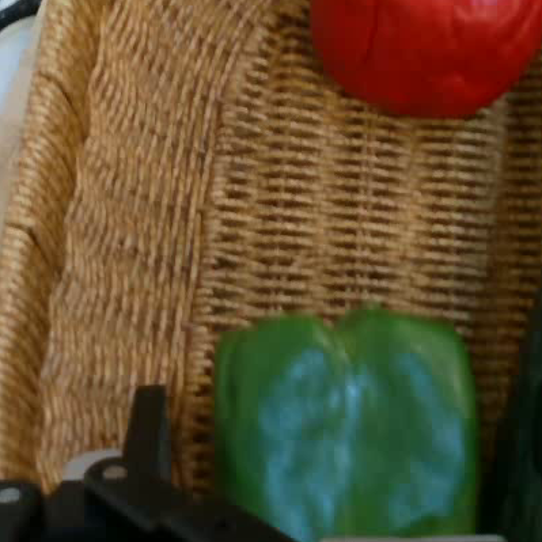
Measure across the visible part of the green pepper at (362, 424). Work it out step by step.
Real span ~ 7.1 cm
Opposite edges: (215, 435), (475, 417)
Span in pixels = sqrt((475 - 215)**2 + (435 - 417)**2) = 261 px
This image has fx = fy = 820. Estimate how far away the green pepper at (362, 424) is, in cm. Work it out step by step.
Distance = focal length * real span / span in pixels = 820 * 7.1 / 261 = 22.3 cm
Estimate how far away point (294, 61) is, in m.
0.300
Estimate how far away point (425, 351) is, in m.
0.227
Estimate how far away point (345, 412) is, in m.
0.220
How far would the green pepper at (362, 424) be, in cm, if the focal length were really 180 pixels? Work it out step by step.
Distance = focal length * real span / span in pixels = 180 * 7.1 / 261 = 4.9 cm
